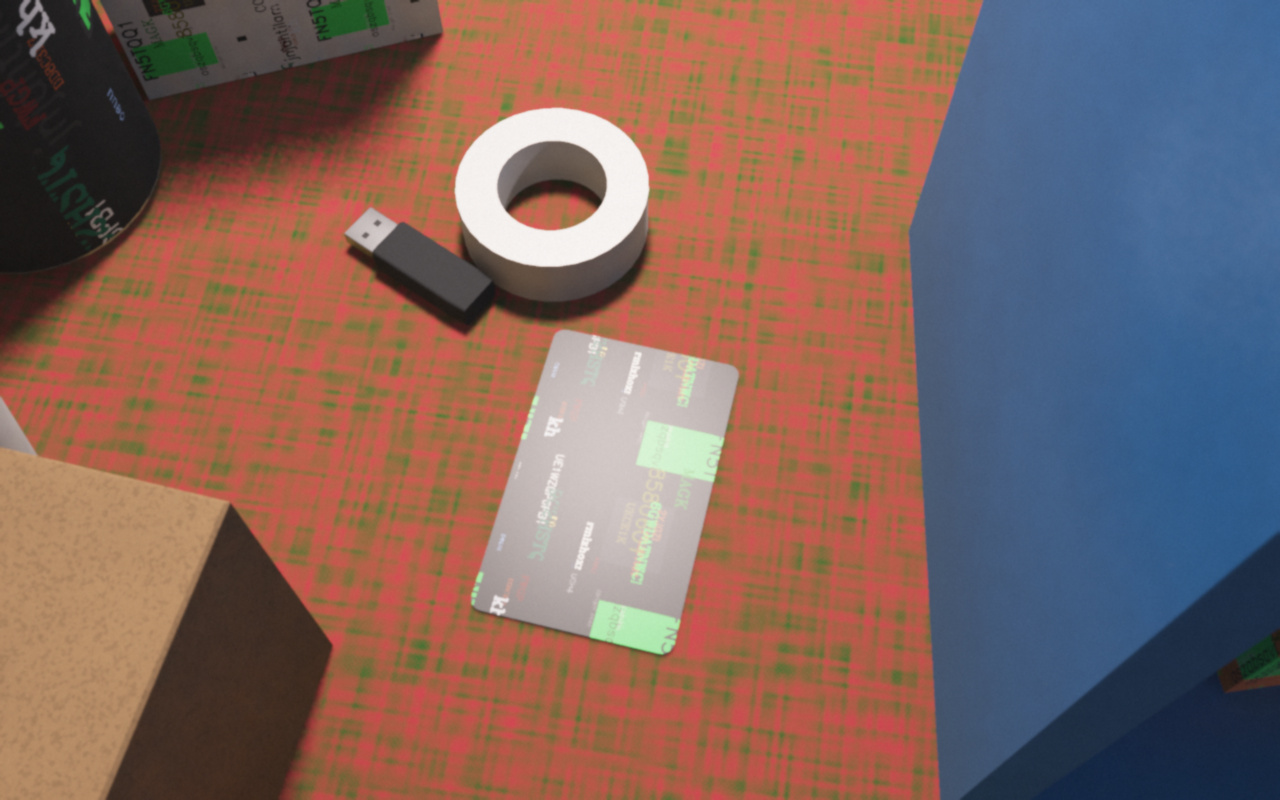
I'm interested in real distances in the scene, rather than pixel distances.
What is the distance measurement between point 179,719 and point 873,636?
172 millimetres

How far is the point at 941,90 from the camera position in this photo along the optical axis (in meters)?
0.418

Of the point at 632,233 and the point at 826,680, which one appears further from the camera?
the point at 632,233

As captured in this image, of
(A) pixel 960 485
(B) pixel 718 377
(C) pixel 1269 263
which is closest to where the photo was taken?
(C) pixel 1269 263

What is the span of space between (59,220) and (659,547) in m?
0.191

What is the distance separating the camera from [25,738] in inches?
9.04

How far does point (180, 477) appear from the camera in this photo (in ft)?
1.172

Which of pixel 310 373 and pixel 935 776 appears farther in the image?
pixel 310 373

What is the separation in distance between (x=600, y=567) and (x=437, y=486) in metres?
0.050

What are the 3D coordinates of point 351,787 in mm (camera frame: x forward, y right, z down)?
(320, -70, 94)

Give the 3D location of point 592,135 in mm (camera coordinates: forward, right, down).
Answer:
(386, -14, -78)

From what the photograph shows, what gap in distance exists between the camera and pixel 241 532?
0.259 m

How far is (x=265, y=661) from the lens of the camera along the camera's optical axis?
0.289 metres

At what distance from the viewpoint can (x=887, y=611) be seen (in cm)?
34.0

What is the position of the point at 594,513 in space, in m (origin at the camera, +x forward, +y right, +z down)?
(0.352, -0.012, 0.030)

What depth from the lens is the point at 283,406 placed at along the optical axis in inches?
14.45

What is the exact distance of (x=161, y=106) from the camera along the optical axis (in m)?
0.415

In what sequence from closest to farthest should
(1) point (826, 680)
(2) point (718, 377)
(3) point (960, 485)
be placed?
1. (3) point (960, 485)
2. (1) point (826, 680)
3. (2) point (718, 377)

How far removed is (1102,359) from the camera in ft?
0.700

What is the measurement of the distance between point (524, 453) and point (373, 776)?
93mm

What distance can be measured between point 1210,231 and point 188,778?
21.0 centimetres

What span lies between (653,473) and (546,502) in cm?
3.0

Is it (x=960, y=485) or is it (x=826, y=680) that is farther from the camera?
(x=826, y=680)
